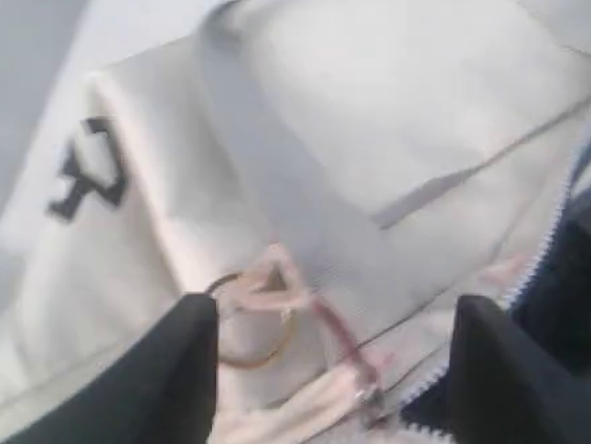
**Question:** Give the horizontal offset in the image from the fingertips to the bag seen at [433, 224].
A. 0.039 m to the right
B. 0.039 m to the left
**Answer:** A.

**Question:** How big is the gap between the gripper tips and the wide grey webbing strap seen at [347, 261]?
A. 0.107 m
B. 0.460 m
C. 0.222 m
**Answer:** A.

**Question:** Advance the TCP 0.06 m along its approach direction: would it remain short of the bag seen at [433, 224]?
A. Yes
B. No
**Answer:** A.

